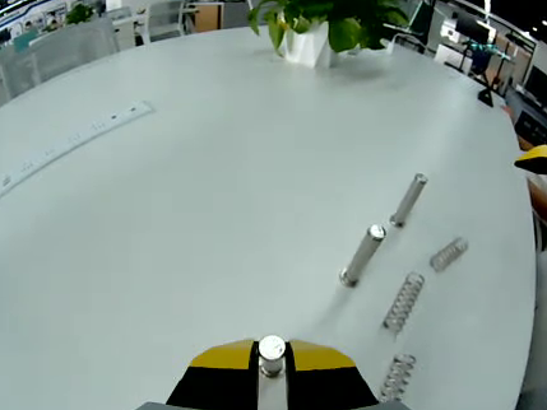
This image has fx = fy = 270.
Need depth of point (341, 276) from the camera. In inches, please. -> 7.7 in.
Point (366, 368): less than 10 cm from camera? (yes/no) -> No.
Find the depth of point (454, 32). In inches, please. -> 140.2 in.
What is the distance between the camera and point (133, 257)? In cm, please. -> 19.0 cm.
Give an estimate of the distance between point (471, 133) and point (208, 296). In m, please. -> 0.614 m.
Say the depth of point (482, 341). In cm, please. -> 15.6 cm.
